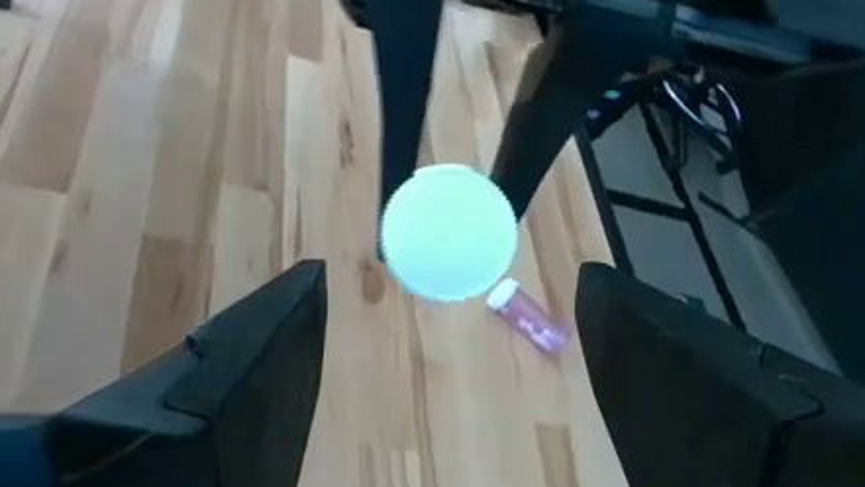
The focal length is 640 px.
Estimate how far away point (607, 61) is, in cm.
17.3
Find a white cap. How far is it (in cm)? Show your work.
Location: (448, 222)
Edges: (400, 283), (496, 187)
Size in the image = √((496 - 400)² + (283 - 187)²) = 136 px
Physical size ≈ 2.6 cm
Depth = focal length × physical size / size in the image = 640 × 2.6 / 136 = 12.2 cm
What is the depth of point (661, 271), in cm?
202.2
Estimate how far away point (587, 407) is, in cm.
46.7
